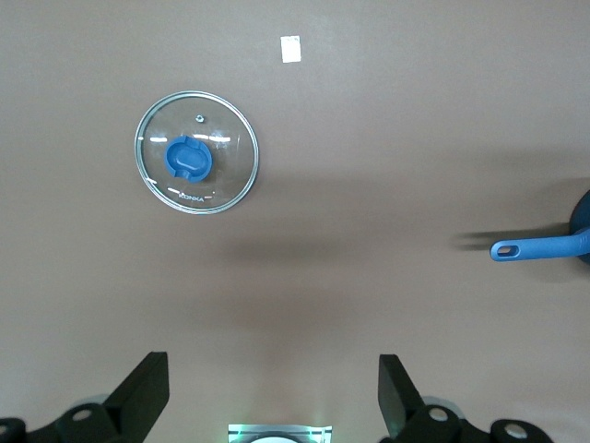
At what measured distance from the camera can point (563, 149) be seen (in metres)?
0.519

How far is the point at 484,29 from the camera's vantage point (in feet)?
1.526

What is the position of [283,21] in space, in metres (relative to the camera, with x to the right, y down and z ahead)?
(-0.019, -0.262, 0.458)

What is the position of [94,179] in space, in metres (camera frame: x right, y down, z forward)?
(-0.297, -0.067, 0.518)

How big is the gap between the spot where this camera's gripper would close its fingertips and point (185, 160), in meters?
0.368

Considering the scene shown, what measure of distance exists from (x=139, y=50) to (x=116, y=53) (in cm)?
3.1

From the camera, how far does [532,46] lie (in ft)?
1.551

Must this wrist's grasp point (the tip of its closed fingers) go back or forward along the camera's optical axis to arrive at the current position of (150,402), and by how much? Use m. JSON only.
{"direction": "back", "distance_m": 0.032}

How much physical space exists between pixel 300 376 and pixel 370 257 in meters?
0.255

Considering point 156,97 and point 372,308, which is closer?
point 156,97

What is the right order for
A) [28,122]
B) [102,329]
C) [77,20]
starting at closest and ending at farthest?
[77,20] < [28,122] < [102,329]

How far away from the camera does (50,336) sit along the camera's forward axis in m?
0.602

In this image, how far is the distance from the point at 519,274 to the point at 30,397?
2.895ft

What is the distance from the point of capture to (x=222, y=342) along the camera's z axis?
0.614 meters

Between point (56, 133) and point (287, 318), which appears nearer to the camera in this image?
point (56, 133)

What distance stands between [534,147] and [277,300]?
452mm

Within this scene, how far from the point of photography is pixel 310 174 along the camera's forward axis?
1.716ft

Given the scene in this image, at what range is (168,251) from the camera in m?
0.557

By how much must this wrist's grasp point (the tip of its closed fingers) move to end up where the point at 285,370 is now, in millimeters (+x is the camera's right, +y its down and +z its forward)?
(-12, 196, 471)

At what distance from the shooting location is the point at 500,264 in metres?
0.577

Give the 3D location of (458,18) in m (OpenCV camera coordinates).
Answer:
(0.209, -0.269, 0.461)

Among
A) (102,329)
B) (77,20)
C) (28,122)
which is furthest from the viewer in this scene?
(102,329)

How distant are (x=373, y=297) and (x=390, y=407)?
47.3 cm

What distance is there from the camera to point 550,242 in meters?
0.466

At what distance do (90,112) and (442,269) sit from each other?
1.880 feet

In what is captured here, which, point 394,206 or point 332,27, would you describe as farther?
point 394,206

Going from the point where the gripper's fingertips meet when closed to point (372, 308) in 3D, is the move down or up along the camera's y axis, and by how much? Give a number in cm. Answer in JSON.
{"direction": "down", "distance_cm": 7.7}
